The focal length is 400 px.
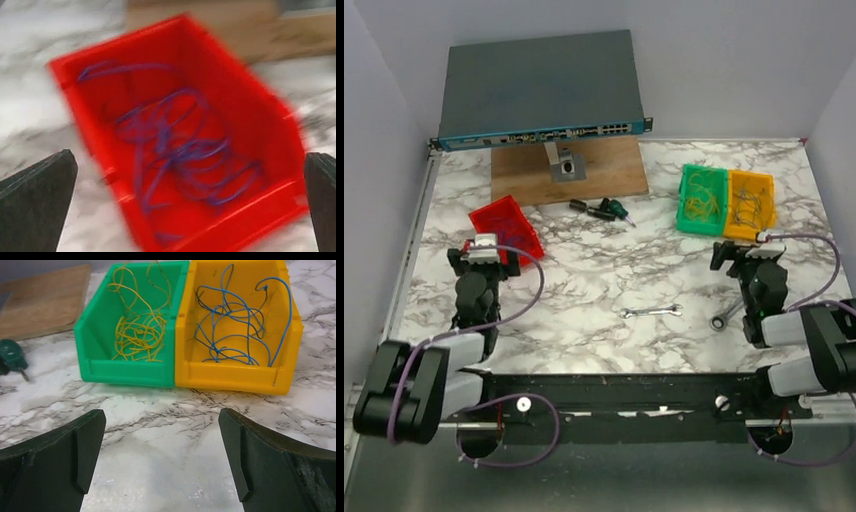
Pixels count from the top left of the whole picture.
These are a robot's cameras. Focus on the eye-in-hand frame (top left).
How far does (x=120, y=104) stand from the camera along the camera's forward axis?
0.35 metres

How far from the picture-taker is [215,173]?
0.31 meters

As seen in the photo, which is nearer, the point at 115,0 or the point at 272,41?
the point at 272,41

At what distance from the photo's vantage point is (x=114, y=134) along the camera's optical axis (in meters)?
0.34

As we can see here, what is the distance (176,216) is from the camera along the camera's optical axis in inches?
11.24

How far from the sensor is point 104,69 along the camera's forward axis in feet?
1.03

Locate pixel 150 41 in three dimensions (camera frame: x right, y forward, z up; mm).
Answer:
(-13, 319, 68)

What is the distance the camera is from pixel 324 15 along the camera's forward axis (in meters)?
0.42

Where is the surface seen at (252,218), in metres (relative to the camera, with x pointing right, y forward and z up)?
(0.052, 0.240, -0.056)

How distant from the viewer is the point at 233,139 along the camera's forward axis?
0.32 meters

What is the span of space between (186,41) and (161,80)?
0.04 m

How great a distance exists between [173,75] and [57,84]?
11.0 centimetres

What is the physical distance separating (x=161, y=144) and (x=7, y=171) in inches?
4.95

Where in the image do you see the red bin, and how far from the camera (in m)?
(125, 71), 0.326 m

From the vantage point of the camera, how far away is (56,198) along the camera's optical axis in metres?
0.13

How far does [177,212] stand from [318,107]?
6.39 inches

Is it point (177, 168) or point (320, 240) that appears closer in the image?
point (320, 240)

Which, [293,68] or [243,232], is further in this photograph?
[293,68]
